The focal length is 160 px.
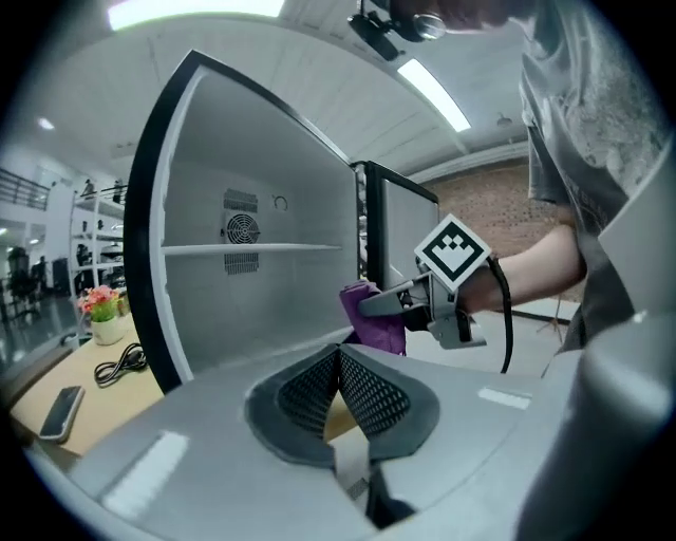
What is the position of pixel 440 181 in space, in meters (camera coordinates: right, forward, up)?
(2.009, 2.557, 1.688)

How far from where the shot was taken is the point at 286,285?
0.451 meters

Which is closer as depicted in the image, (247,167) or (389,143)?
(247,167)

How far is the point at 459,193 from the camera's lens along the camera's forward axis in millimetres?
2293

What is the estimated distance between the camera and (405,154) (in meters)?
2.480

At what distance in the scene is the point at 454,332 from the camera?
168 mm

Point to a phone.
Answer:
(61, 410)

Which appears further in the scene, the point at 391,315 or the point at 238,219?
the point at 238,219

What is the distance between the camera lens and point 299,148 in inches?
9.89

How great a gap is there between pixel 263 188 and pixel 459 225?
430 mm

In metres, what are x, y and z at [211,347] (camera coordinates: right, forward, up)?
(-0.272, 0.275, -0.172)

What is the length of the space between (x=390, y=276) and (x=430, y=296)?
0.226m

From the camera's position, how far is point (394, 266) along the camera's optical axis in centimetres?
41.6

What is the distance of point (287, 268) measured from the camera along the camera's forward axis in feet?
1.502

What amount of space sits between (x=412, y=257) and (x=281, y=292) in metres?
0.408

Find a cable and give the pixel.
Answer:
(118, 365)

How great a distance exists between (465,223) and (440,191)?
0.793 metres

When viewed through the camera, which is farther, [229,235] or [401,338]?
[229,235]

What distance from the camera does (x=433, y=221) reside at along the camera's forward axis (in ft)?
1.768
